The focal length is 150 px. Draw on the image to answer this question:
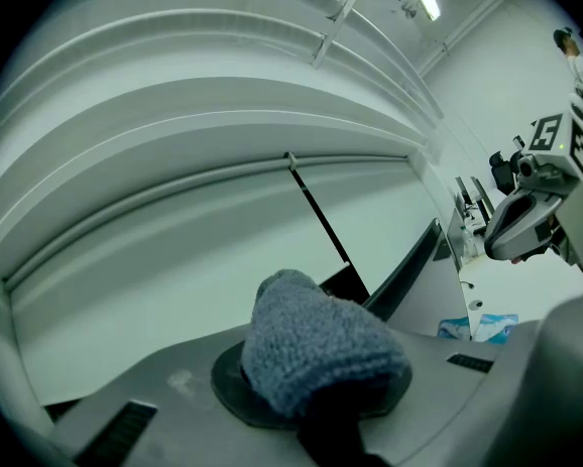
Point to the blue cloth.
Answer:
(316, 341)

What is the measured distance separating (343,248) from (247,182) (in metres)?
0.515

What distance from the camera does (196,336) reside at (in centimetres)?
36.2

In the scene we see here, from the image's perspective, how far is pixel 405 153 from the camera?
4.647 feet

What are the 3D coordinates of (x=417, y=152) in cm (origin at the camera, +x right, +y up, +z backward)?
(150.5, 100.7, -139.4)

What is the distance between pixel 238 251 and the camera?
51.0cm

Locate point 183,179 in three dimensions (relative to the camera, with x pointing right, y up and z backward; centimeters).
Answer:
(-41.1, 20.8, -50.1)

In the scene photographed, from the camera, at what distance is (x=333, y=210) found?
730 mm

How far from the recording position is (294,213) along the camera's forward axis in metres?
0.647

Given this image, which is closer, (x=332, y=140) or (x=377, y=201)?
(x=332, y=140)

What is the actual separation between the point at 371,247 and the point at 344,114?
886mm

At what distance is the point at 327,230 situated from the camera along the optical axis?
2.210ft

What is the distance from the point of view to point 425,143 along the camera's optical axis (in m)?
1.744

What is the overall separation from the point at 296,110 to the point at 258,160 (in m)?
0.355

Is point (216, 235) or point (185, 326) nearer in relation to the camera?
point (185, 326)

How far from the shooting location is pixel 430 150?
5.708 feet

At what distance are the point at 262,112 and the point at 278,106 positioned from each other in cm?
16.6

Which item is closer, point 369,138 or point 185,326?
point 185,326
